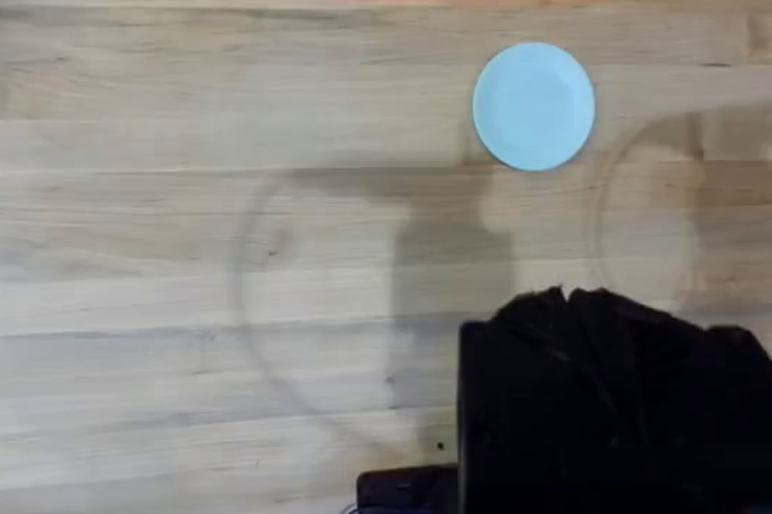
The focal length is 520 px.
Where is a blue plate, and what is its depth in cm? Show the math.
Position in the image: (533, 106)
Endpoints: (533, 43), (533, 170)
Span in the image = 170 - 43 = 127 px
True span ≈ 11.4 cm
Depth = focal length · true span / span in the image = 520 · 11.4 / 127 = 46.7 cm
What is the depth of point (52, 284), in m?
0.45
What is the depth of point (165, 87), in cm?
44.8
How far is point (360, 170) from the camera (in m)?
0.47
